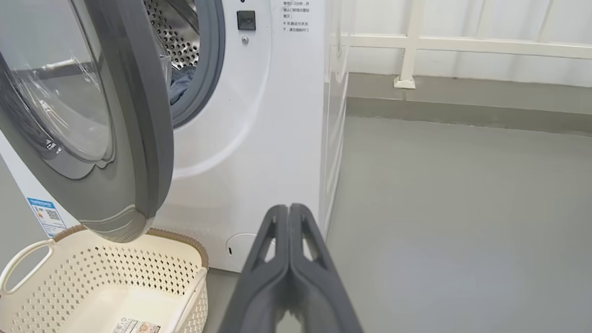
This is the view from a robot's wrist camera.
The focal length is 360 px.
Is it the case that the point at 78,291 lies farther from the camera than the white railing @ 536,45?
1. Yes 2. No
2
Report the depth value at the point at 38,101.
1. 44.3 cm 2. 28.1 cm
1
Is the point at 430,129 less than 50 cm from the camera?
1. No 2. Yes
1
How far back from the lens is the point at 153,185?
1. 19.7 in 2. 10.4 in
2
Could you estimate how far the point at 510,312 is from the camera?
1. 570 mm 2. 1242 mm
1
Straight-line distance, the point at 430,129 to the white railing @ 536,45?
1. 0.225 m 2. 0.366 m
2
